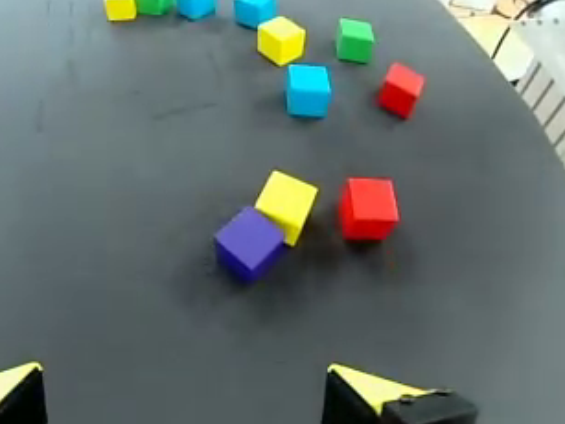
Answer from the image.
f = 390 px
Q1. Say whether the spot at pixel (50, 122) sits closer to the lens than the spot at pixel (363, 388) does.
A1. nope

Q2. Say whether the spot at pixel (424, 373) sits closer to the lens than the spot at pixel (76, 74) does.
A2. yep

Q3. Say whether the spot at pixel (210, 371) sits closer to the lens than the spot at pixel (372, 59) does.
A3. yep

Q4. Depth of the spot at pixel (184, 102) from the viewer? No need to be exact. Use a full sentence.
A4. Measured from the camera, the spot at pixel (184, 102) is 31 centimetres away.

